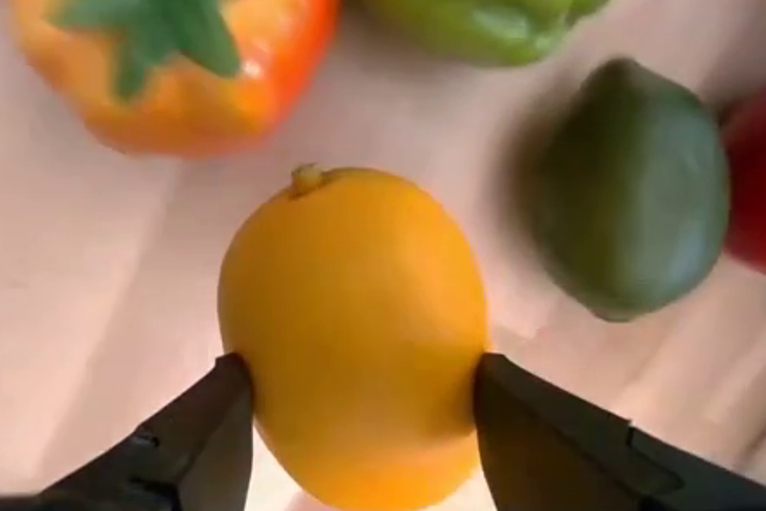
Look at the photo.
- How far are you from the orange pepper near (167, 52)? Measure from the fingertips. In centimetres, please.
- I'd put it at 7.9 centimetres.
